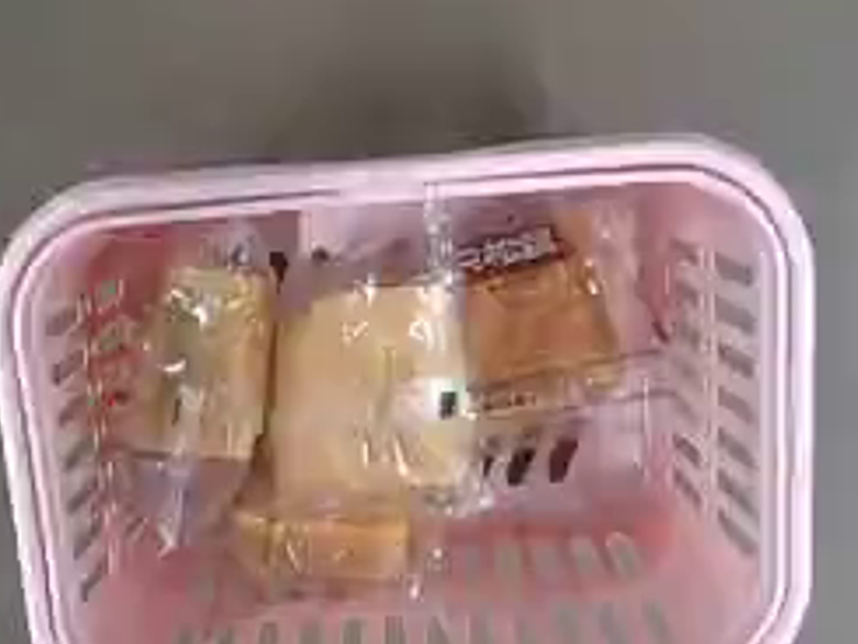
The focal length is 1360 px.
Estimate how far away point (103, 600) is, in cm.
53.5
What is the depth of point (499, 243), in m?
0.55
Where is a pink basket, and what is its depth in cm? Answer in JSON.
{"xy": [635, 582], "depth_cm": 55.5}
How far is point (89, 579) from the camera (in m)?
0.52
